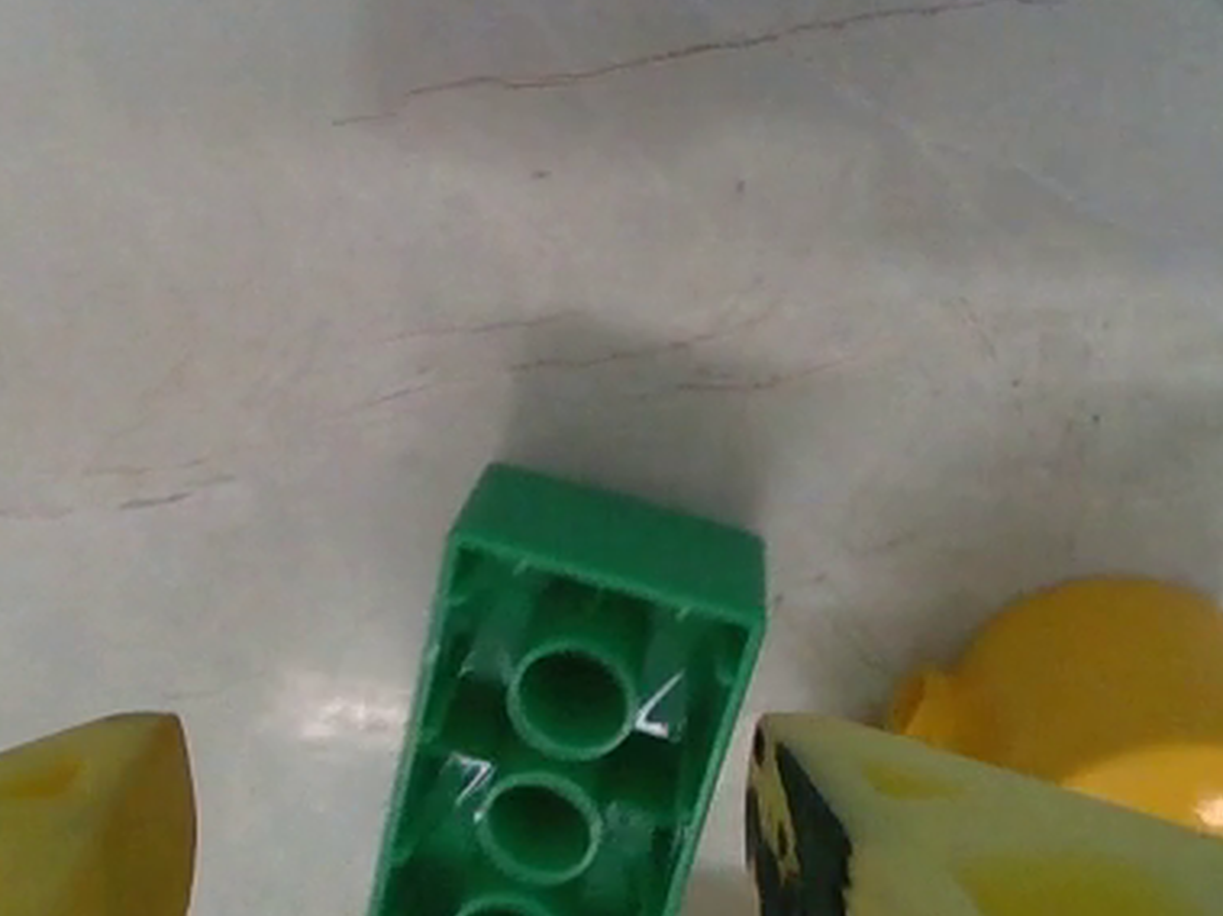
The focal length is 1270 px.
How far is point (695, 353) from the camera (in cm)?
13.8
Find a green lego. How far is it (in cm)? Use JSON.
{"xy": [595, 643], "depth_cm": 12.5}
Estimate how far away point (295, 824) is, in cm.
16.6
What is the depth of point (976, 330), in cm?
13.1
